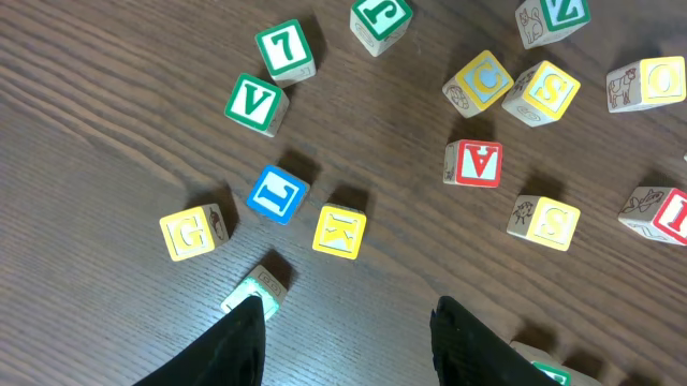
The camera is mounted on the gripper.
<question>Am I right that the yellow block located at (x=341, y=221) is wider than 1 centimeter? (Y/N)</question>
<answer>Y</answer>
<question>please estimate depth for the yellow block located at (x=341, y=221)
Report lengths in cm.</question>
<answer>23 centimeters</answer>
